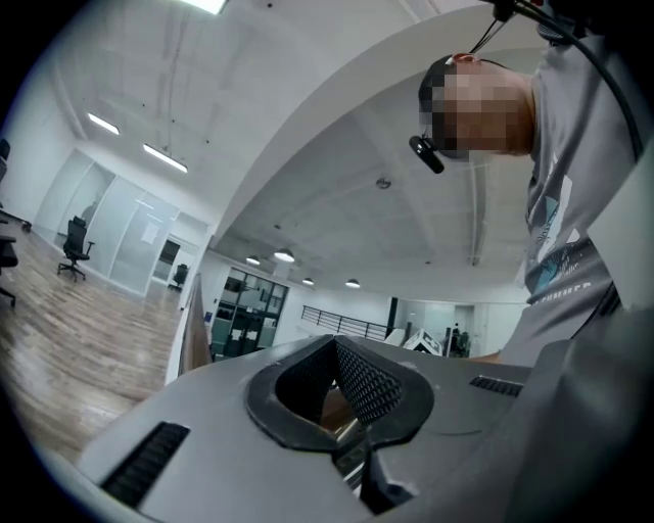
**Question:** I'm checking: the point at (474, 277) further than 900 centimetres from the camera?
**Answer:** nope

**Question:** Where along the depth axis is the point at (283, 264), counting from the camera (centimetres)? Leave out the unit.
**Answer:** 703.3

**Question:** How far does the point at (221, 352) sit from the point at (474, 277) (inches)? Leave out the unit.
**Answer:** 460.1

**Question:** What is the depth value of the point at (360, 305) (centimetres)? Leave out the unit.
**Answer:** 740.2

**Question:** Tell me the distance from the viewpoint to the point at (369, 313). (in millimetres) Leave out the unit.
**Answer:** 6986

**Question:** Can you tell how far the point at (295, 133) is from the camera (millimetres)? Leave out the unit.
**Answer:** 864

